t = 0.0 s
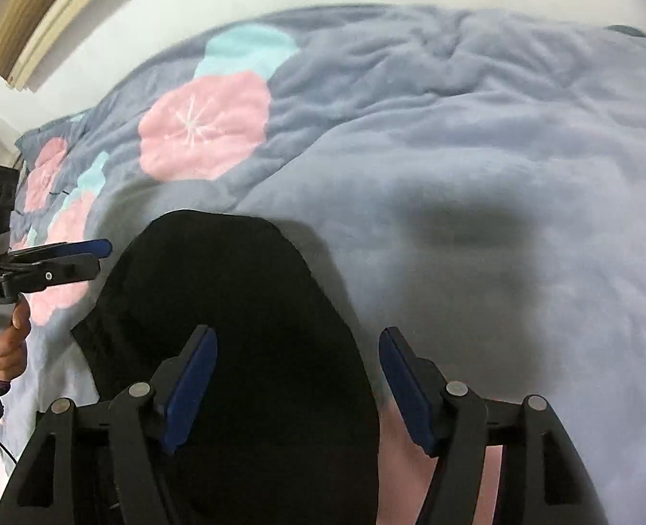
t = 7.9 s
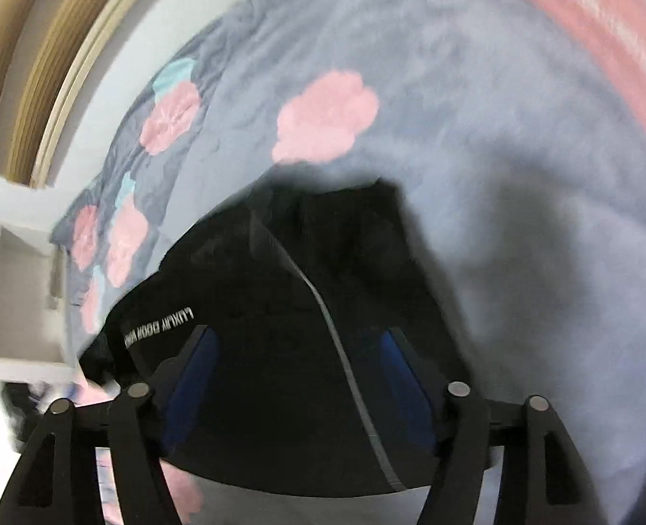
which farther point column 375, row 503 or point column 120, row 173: point column 120, row 173
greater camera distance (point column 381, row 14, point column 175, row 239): point column 175, row 239
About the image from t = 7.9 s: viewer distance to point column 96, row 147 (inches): 30
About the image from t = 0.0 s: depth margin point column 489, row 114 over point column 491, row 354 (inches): 2
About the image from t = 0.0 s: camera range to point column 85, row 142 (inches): 17
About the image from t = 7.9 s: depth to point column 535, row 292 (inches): 8
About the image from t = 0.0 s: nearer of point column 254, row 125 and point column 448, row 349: point column 448, row 349
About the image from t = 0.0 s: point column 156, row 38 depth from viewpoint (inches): 14
